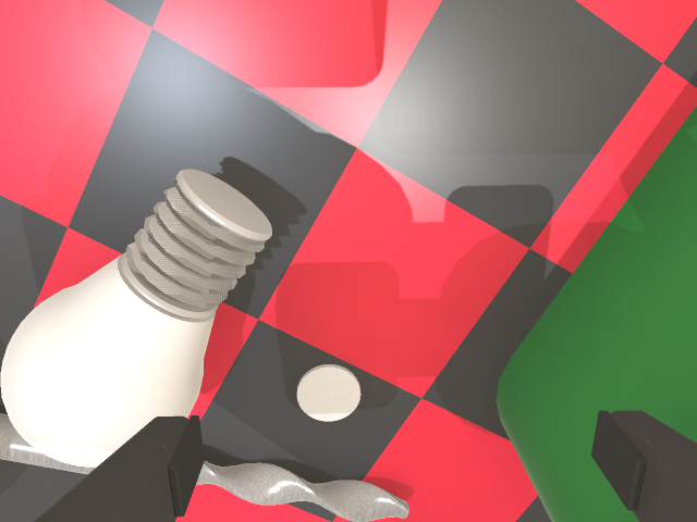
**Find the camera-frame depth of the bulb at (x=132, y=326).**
~11.4 cm

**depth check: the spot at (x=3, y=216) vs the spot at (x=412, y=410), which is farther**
the spot at (x=412, y=410)

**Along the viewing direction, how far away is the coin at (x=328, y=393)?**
~16.4 cm

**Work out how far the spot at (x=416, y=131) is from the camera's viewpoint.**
~14.0 cm

